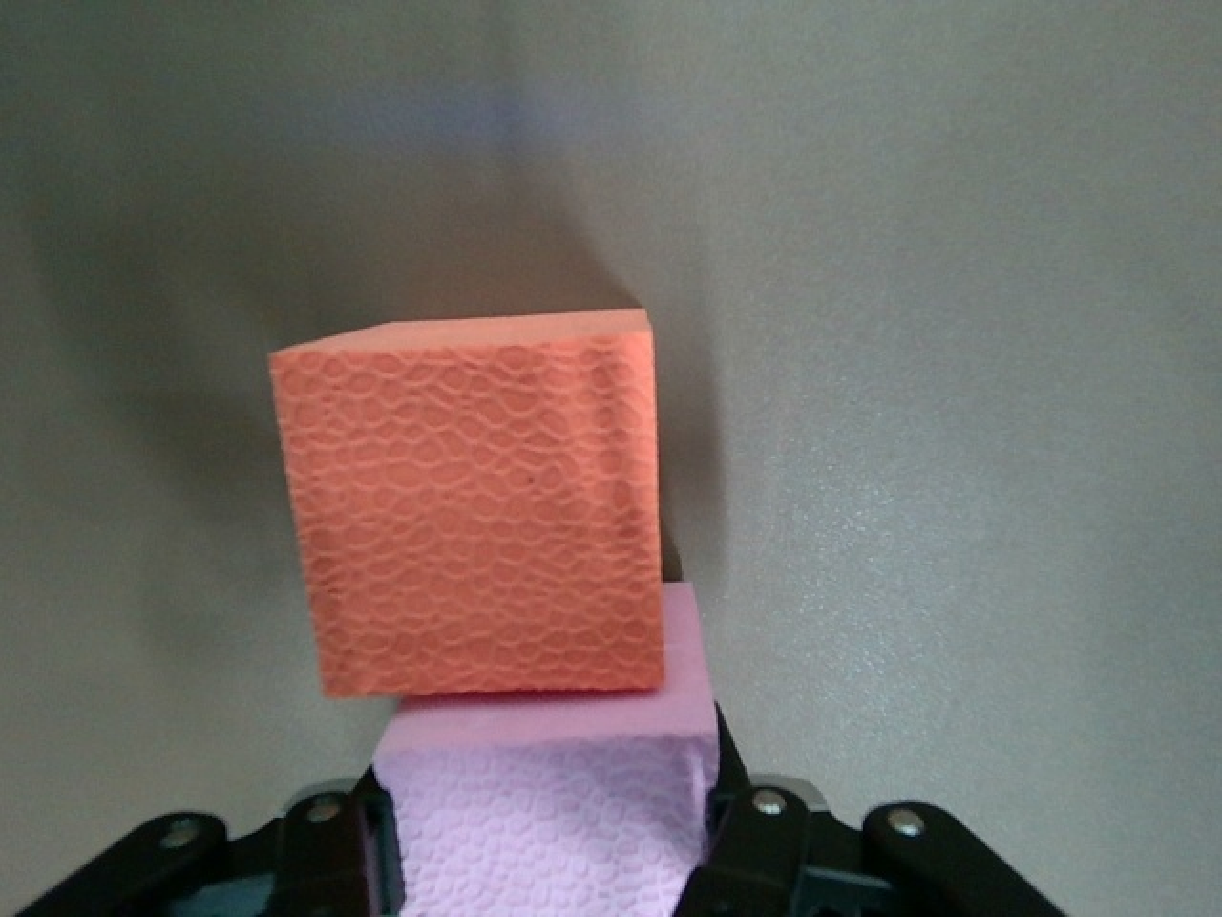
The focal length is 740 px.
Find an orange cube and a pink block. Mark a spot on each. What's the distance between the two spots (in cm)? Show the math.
Orange cube: at (472, 457), depth ≈ 11.5 cm
Pink block: at (541, 803), depth ≈ 12.3 cm
Gap across the image ≈ 5.9 cm
Depth gap = 12.3 − 11.5 = 0.8 cm
Distance = √(gap across the image² + depth gap²) = √(5.9² + 0.8²) = 6.0 cm
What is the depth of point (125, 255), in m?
0.170
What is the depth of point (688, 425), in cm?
17.5
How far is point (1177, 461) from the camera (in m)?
0.173
